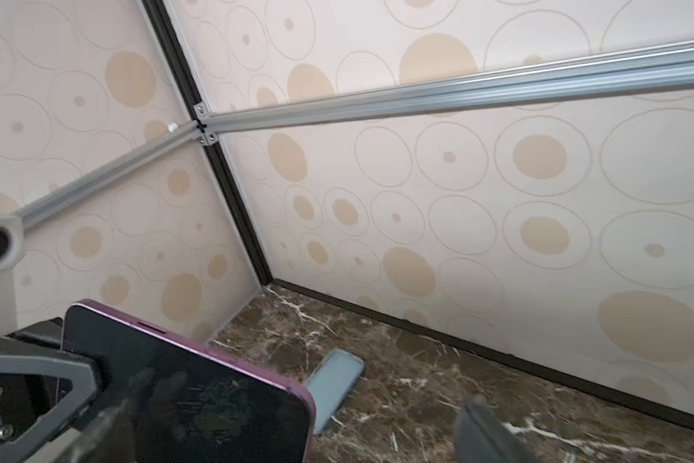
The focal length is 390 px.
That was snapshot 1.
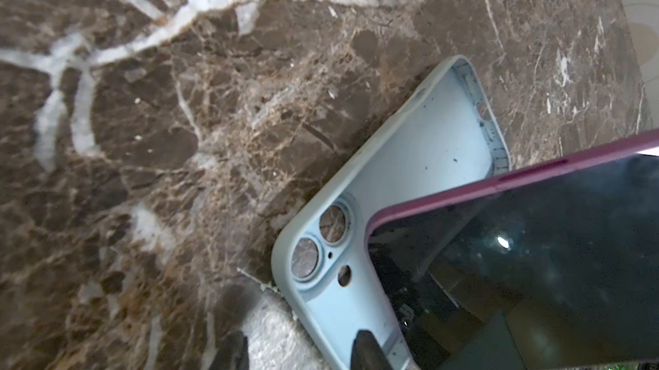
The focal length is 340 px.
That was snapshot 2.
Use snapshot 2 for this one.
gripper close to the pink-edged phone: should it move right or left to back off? Left.
